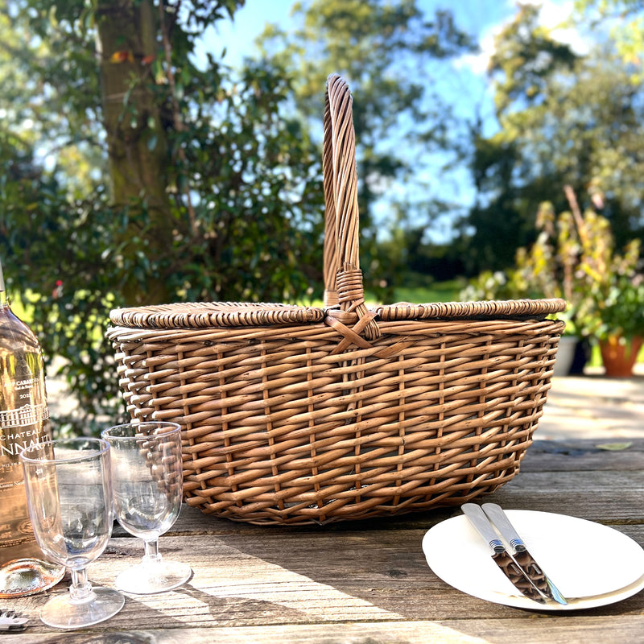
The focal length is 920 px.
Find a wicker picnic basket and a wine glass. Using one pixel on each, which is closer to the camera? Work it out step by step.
Wicker picnic basket: pixel (339, 384), depth ≈ 81.5 cm
Wine glass: pixel (72, 522), depth ≈ 70.5 cm
Depths: 70.5 < 81.5
Closer to the camera: wine glass
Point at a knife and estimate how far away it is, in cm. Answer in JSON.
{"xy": [522, 553], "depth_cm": 77.0}
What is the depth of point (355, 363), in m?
0.83
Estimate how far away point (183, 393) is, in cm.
84.0
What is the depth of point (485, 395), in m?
0.87
